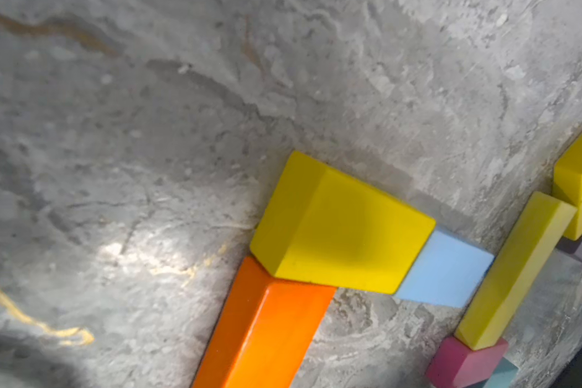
Ranking the magenta block near x=461, y=367 and the orange block near x=273, y=314 by depth, the farther comes out as the magenta block.
The span of the short yellow wooden block near x=339, y=233 from edge to edge is 1.2 inches.
For the long yellow block near x=541, y=222 versus the short yellow wooden block near x=339, y=233, the deeper object is the long yellow block.
